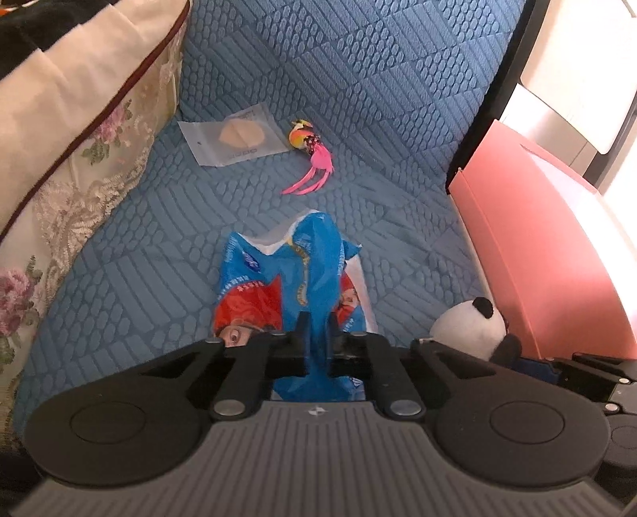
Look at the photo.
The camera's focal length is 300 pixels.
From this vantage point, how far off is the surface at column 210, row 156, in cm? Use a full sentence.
The range from the camera to the surface at column 210, row 156 is 27.4 cm.
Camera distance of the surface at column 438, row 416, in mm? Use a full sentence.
The estimated depth of the surface at column 438, row 416 from the camera is 53 mm.
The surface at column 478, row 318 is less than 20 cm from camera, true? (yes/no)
yes
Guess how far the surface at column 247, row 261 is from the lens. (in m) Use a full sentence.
The camera is separated from the surface at column 247, row 261 by 0.187 m.
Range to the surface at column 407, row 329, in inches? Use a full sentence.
The distance between the lens and the surface at column 407, row 329 is 8.3 in.
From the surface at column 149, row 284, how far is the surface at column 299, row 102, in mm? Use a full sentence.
The real-world distance between the surface at column 149, row 284 and the surface at column 299, row 102 is approximately 257 mm.
